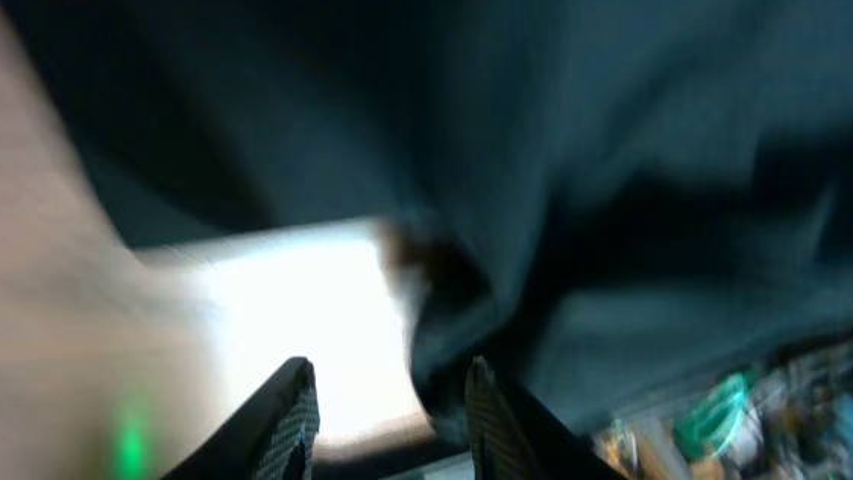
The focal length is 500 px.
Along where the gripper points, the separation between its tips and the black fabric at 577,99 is 0.062m.
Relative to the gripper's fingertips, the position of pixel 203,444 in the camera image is lower.
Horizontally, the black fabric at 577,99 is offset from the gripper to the right.
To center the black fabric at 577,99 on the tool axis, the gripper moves 0.050m right and 0.040m up.
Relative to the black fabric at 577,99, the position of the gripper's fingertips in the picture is lower.
